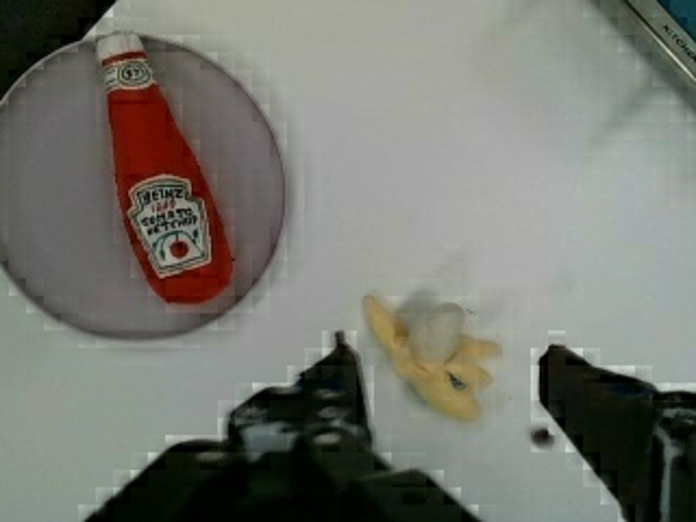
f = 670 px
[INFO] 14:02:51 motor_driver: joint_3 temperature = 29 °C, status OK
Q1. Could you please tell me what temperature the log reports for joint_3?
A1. The log reports a temperature of 29 °C for joint_3.

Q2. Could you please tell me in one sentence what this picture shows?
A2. A black gripper is above a white surface with a toy-like peeled banana near its fingers and a red Heinz ketchup bottle lying on a round gray plate.

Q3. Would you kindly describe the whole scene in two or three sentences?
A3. The view looks down at a white surface, with a red Heinz tomato ketchup bottle resting on a round gray plate at the upper left. A yellow and white item that looks like a toy peeled banana lies near the black gripper fingers at the bottom. Part of a metallic-edged object with a blue area is visible in the top right corner.

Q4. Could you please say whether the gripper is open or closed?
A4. It is open.

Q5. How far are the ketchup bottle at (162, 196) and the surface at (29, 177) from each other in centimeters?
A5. 11.5

